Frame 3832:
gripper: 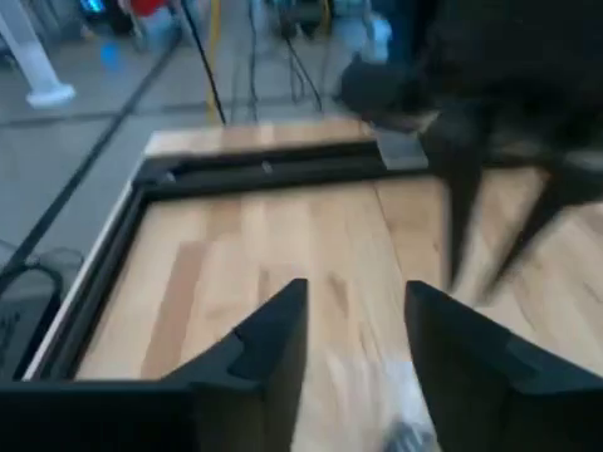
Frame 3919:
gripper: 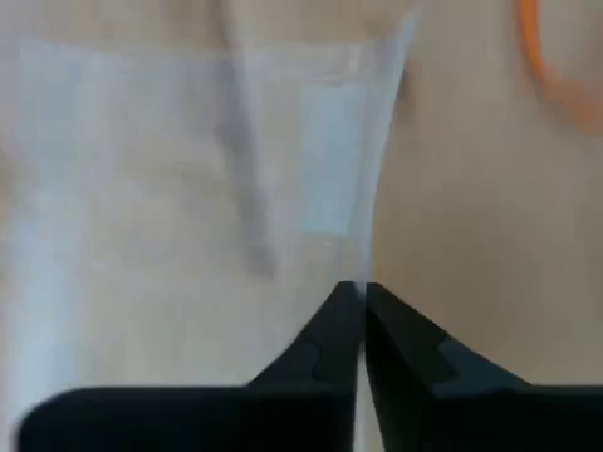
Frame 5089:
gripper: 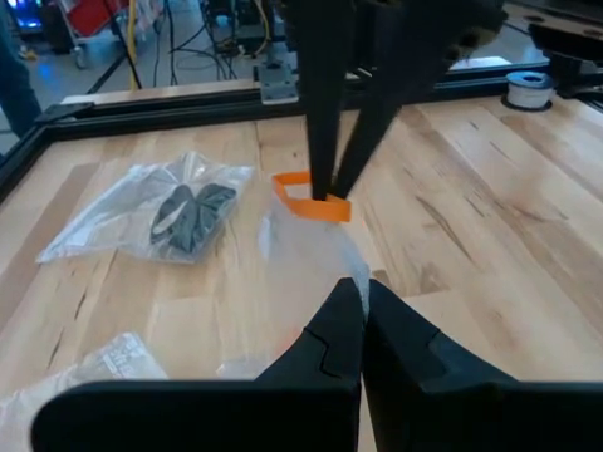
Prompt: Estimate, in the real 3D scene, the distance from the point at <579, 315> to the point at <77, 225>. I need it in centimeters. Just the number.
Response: 42.0

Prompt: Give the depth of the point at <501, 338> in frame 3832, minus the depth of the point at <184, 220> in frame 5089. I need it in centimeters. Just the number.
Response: -27.9

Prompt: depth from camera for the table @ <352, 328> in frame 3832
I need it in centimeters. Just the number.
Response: 32.9

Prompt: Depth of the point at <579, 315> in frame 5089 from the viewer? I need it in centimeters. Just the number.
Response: 26.1

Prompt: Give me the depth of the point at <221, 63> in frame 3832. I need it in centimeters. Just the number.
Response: 314.7

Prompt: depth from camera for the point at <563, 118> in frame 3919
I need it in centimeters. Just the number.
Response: 10.2

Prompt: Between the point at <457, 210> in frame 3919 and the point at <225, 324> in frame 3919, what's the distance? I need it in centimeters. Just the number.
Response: 8.0

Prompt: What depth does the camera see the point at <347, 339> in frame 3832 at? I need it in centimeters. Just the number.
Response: 32.1

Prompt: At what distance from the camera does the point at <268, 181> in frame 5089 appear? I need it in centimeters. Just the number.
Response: 43.4

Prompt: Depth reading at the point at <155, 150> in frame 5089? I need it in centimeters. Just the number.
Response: 51.2

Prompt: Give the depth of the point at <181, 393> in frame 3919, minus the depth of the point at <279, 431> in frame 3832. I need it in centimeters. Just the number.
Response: -3.4

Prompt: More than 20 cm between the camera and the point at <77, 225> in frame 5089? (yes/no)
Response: yes

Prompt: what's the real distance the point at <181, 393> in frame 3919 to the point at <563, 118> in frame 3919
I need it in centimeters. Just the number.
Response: 11.2

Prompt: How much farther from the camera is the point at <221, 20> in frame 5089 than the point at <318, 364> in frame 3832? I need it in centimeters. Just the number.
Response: 315.6

